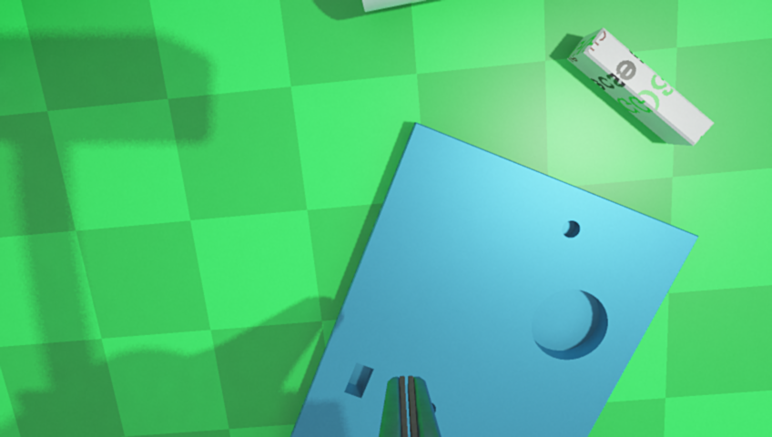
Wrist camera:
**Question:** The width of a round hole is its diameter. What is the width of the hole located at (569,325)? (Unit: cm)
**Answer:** 3.0

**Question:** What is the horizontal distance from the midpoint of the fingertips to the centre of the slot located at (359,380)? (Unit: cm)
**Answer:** 3.7

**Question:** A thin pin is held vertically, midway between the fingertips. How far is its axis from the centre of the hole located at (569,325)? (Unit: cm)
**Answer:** 6.5

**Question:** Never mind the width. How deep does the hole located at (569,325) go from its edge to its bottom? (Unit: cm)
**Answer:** 0.8

